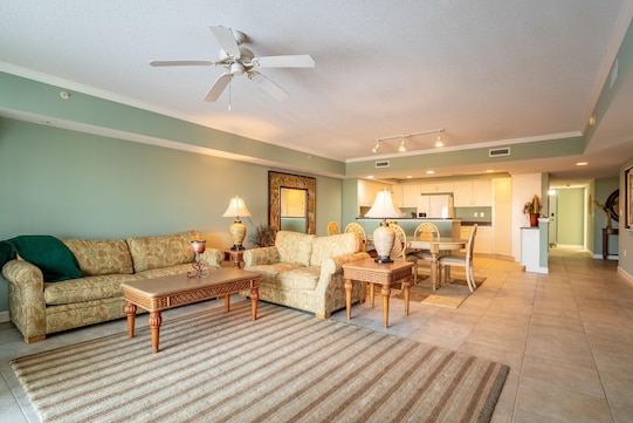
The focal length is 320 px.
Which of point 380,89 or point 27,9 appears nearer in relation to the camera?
point 27,9

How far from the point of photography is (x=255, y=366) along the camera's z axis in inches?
93.7

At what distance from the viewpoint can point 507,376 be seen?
229 centimetres

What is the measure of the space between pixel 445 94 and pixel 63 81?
13.7 feet

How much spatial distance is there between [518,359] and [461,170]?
16.5 feet

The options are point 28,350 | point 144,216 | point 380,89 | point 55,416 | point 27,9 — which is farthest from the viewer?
point 144,216

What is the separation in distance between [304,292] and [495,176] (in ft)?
23.0

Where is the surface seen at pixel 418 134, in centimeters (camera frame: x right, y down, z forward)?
(170, -129, 543)

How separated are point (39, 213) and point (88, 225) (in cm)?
51

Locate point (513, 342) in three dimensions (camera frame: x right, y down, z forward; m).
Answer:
(1.78, 1.20, 2.91)

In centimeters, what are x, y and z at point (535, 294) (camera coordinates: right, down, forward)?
(317, 121, 467)

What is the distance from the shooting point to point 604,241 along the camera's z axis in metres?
8.30

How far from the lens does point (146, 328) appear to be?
316cm

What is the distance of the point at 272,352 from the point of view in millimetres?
2636

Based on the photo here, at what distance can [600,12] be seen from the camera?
2.22 metres

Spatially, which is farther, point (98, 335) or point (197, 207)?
point (197, 207)

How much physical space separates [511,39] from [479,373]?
2.56 meters

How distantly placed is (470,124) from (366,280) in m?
3.11

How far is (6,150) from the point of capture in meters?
3.35

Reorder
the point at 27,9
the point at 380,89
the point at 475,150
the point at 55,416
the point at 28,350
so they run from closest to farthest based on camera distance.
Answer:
the point at 55,416 < the point at 27,9 < the point at 28,350 < the point at 380,89 < the point at 475,150

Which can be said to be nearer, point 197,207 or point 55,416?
point 55,416

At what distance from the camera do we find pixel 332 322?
11.2 ft

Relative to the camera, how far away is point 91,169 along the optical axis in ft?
13.1
